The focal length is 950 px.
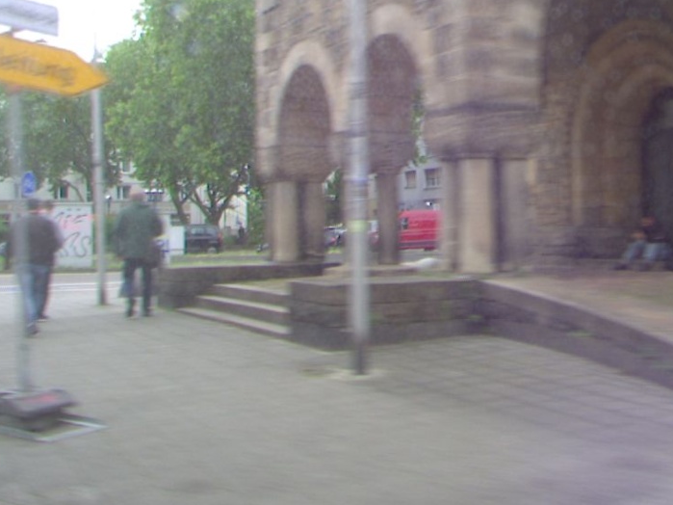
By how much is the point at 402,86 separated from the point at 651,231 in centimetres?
495

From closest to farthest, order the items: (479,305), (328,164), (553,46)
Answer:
1. (479,305)
2. (328,164)
3. (553,46)

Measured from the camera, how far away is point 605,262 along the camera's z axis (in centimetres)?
1629

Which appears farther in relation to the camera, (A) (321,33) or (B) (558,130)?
(B) (558,130)

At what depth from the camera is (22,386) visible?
891 cm

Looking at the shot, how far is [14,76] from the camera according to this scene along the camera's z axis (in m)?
7.10

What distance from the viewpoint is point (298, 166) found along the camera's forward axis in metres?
16.0

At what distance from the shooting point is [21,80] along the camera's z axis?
714 centimetres

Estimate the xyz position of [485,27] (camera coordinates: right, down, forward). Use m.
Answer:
(1.68, -2.44, 10.49)

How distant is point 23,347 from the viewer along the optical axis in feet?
38.4

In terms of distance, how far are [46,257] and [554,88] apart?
31.6 feet

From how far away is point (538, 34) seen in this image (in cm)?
1080

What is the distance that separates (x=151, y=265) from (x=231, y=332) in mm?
3029

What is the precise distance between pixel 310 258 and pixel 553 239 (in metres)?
4.76

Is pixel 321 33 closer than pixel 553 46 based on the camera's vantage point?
Yes

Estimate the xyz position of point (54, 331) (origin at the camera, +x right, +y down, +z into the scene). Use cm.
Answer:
(-357, 97, 1319)

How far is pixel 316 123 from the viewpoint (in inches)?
636

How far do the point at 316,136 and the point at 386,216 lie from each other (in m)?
2.97

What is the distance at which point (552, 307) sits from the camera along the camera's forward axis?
9088mm

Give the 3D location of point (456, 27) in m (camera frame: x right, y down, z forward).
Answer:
(1.38, -2.46, 10.66)

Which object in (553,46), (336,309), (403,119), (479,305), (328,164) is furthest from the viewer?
(553,46)

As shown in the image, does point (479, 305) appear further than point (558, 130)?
No

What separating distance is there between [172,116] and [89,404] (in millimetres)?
57930
